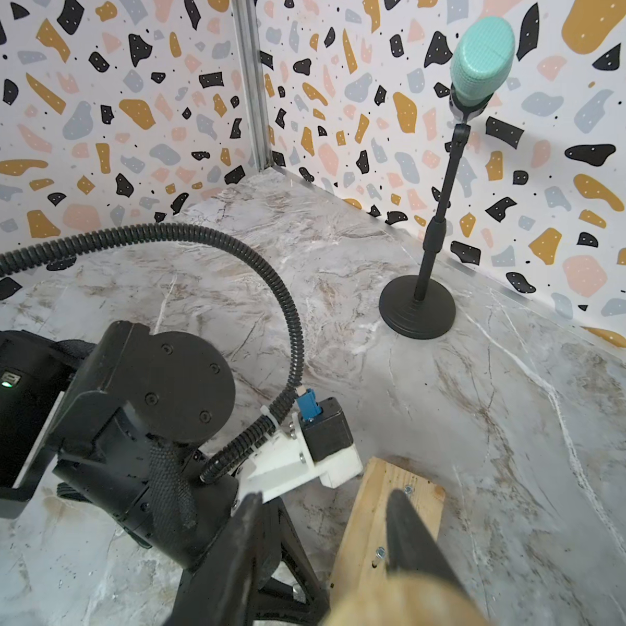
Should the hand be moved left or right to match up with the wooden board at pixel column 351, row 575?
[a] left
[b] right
[b]
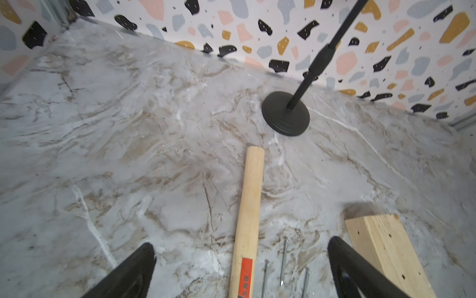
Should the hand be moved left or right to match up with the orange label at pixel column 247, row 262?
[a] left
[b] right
[b]
